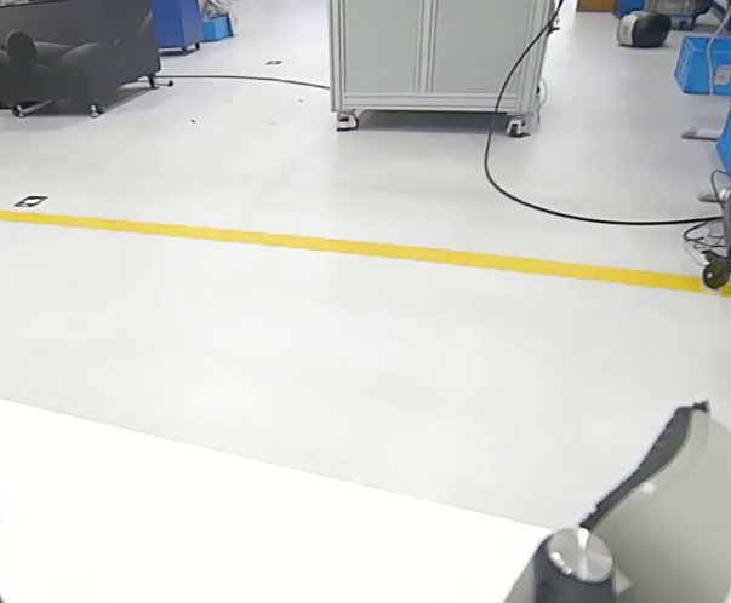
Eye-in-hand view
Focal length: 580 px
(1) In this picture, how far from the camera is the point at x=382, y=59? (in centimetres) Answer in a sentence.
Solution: In camera coordinates, the point at x=382, y=59 has a depth of 278.8 cm.
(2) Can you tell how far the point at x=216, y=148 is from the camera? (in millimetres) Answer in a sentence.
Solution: The estimated depth of the point at x=216, y=148 from the camera is 2787 mm.
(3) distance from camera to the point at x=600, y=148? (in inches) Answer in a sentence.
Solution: From where the picture was taken, the point at x=600, y=148 is about 109.3 in away.
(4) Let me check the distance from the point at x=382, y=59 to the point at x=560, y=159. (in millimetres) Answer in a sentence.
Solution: Taking depth into account, the point at x=382, y=59 and the point at x=560, y=159 are 910 mm apart.
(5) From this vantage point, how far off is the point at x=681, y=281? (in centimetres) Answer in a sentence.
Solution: The estimated depth of the point at x=681, y=281 from the camera is 180.5 cm.
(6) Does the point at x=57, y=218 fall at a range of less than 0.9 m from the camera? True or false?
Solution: false
